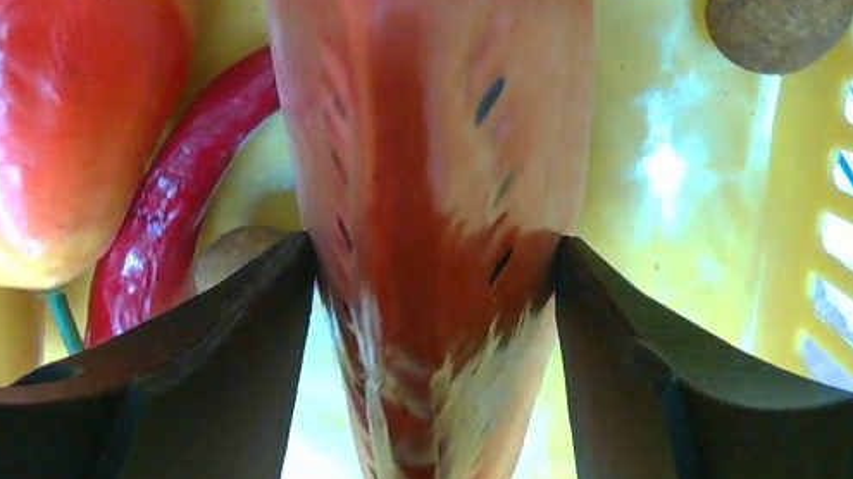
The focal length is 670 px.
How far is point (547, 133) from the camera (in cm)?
11.2
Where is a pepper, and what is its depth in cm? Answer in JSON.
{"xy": [178, 185], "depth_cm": 15.0}
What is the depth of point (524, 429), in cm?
15.5
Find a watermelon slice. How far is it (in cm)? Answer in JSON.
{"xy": [426, 102], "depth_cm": 9.2}
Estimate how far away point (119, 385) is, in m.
0.067
